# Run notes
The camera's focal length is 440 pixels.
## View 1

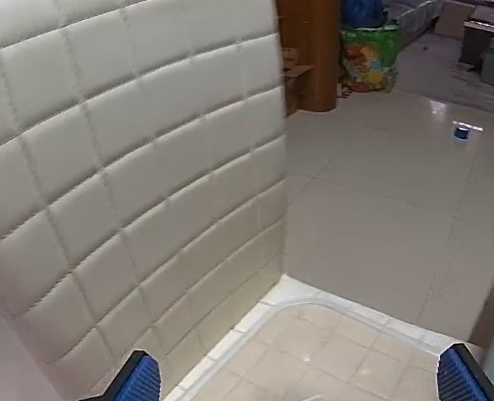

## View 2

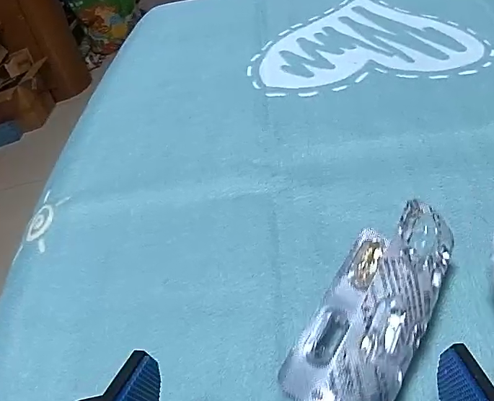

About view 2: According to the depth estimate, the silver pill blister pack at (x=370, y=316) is 0.4 feet from the camera.
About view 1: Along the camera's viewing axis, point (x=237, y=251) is 1.8 feet out.
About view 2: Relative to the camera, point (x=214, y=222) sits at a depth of 0.7 feet.
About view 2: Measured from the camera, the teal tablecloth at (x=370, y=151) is 0.7 feet away.
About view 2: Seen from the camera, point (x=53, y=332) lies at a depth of 0.6 feet.
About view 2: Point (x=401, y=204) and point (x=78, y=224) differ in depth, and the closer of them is point (x=401, y=204).
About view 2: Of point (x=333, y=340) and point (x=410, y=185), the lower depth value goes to point (x=333, y=340).
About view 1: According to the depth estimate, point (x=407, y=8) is 10.6 feet from the camera.
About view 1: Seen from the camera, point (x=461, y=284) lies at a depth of 4.1 feet.
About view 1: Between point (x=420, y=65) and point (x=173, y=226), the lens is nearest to point (x=173, y=226).
